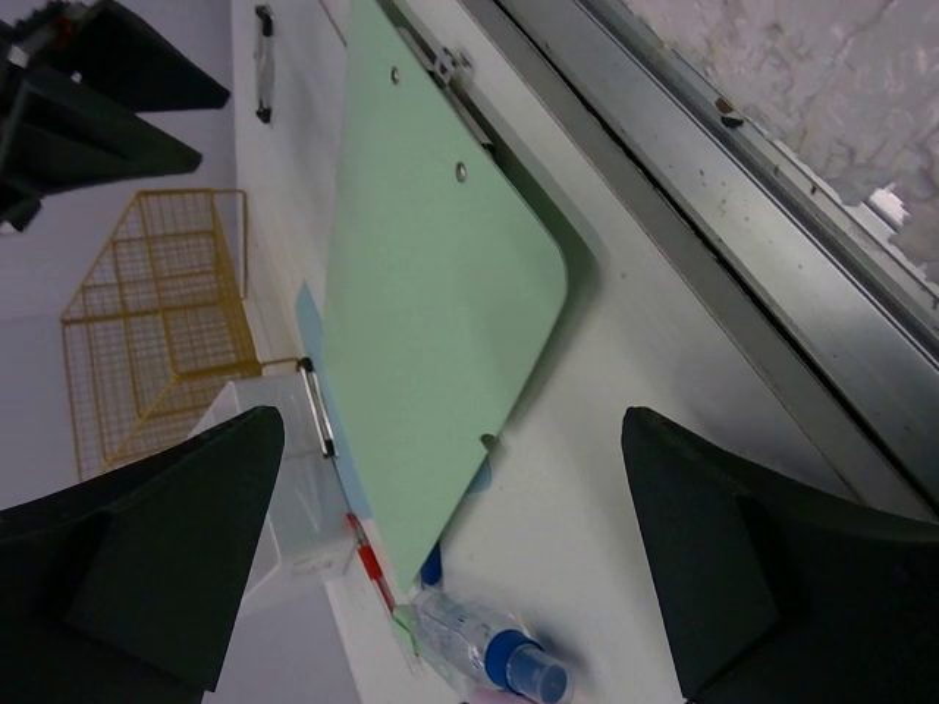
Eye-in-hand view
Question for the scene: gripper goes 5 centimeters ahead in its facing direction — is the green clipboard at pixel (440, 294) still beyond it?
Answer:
yes
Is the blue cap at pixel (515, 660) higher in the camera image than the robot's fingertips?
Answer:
No.
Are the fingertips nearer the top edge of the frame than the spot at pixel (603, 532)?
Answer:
Yes.
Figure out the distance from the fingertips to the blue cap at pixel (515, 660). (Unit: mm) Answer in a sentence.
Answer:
The blue cap at pixel (515, 660) lies roughly 136 millimeters from the fingertips.
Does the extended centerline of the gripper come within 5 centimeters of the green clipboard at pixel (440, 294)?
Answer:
no
